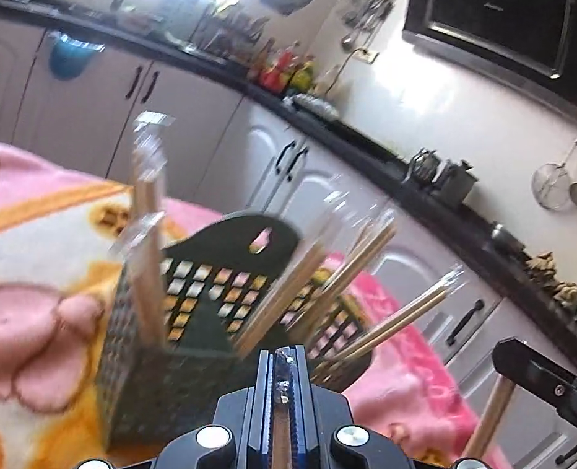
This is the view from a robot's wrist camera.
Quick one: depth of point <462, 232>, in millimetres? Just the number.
795

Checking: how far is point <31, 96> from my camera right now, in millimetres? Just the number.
1009

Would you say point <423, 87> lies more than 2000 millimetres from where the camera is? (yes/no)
No.

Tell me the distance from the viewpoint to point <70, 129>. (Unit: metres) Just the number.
1.165

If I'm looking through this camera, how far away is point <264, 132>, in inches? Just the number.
54.0

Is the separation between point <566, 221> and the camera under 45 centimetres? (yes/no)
No.

